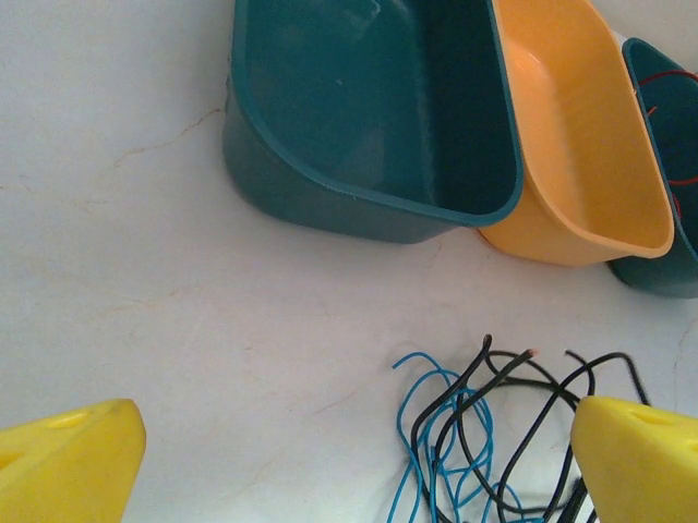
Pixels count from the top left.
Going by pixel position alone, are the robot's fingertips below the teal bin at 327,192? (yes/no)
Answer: yes
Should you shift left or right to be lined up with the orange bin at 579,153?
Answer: right
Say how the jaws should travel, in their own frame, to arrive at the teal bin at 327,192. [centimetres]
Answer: 1.1 cm left; 2.2 cm up; 9.9 cm forward
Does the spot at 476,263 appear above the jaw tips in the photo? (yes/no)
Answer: yes
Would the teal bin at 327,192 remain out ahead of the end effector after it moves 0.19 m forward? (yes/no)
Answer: no
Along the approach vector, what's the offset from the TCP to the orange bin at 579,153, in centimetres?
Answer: 31.8 cm
